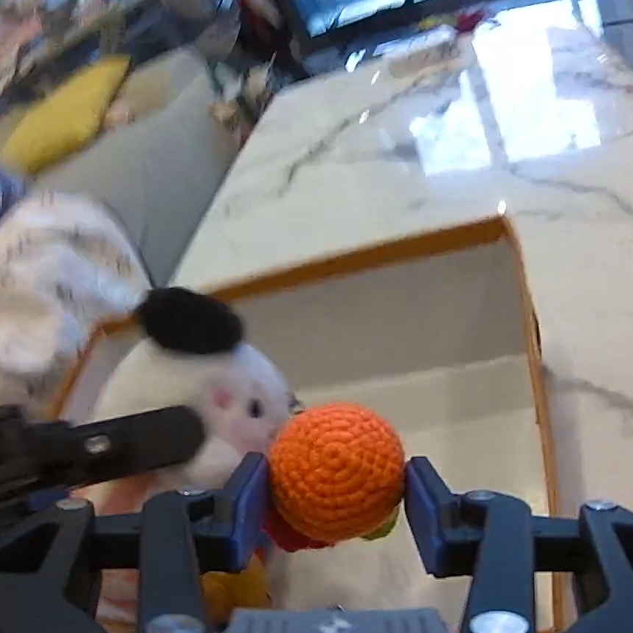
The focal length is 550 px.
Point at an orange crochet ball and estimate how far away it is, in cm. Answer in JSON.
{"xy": [337, 461], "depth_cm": 11.6}
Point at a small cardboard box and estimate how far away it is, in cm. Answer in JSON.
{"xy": [419, 328], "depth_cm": 35.0}
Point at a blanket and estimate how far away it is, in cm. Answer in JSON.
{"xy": [25, 295], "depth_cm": 81.5}
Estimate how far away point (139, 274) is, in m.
1.05
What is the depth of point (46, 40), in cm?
165.2
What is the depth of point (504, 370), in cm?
35.4
